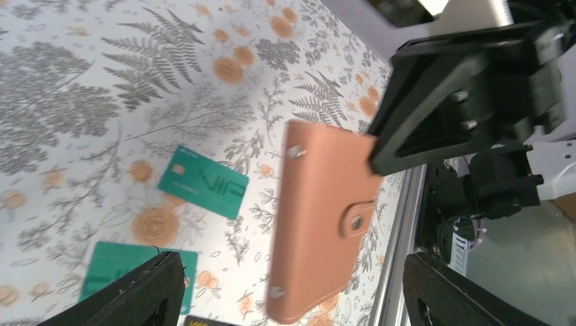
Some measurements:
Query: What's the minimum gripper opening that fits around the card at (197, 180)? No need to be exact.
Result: 5 cm
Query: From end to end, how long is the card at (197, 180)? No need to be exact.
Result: 8 cm
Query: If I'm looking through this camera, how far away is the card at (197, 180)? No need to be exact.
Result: 31 cm
